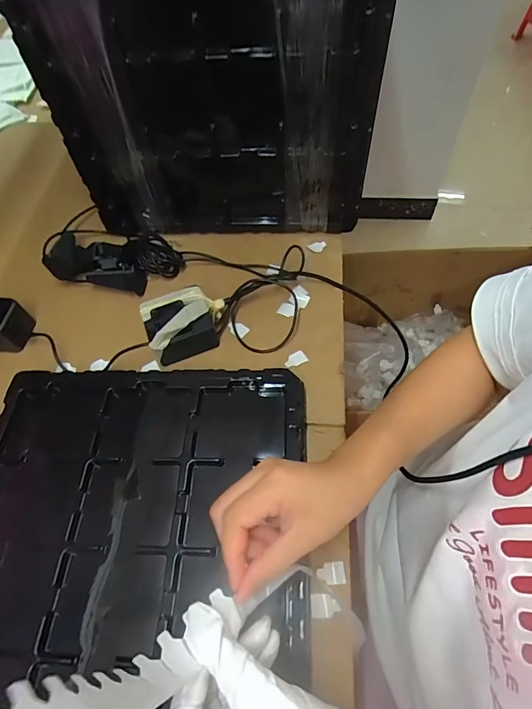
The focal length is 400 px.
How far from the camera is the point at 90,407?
44.6 centimetres

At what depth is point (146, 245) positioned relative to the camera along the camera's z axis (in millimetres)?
563

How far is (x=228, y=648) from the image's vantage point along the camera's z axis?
245mm

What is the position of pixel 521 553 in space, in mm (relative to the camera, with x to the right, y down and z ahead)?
(161, 126, 249)

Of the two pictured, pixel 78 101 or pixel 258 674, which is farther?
pixel 78 101

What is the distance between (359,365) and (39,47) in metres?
0.839

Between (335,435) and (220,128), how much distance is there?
446 mm

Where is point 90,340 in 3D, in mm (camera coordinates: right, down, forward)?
(-250, -20, 562)

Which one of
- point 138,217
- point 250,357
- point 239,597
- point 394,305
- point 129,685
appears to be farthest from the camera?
point 394,305

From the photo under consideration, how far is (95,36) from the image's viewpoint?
38.7 centimetres

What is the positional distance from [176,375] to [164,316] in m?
0.069

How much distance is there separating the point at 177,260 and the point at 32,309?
0.712 feet

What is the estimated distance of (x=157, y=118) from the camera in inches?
22.81

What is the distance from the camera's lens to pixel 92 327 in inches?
22.04

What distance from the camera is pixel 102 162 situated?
50.2 cm

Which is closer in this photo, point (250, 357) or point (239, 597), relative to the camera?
point (239, 597)

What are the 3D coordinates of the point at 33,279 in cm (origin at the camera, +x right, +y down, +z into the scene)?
(-33.1, -10.7, 56.4)

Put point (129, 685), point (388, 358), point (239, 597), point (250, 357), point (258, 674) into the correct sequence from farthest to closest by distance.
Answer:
point (388, 358), point (250, 357), point (239, 597), point (258, 674), point (129, 685)

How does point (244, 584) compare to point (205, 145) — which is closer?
point (244, 584)

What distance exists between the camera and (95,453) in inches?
16.33

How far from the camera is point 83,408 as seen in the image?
44.7 centimetres

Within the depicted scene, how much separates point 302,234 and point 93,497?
429 millimetres

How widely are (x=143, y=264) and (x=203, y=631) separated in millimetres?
432
